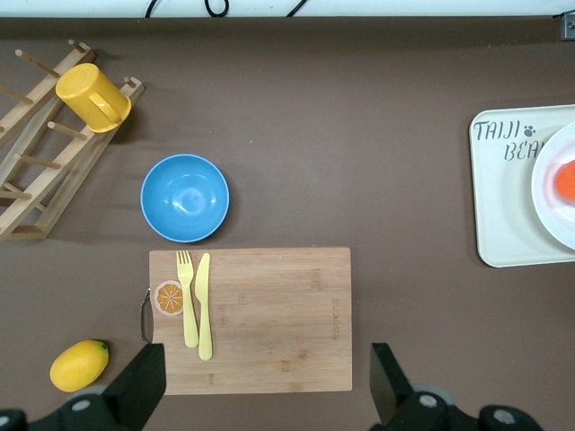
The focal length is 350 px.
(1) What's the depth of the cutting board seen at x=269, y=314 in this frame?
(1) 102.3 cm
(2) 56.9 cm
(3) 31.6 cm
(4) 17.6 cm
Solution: (2)
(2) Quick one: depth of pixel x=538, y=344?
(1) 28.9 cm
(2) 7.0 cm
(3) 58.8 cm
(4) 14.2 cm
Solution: (3)
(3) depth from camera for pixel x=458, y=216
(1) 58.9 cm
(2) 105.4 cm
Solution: (1)
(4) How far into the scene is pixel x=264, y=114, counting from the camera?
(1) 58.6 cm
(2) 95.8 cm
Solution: (1)
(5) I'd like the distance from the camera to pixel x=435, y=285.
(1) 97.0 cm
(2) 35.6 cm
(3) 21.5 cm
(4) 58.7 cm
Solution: (4)
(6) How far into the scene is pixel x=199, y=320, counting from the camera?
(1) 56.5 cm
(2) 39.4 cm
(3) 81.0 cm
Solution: (1)
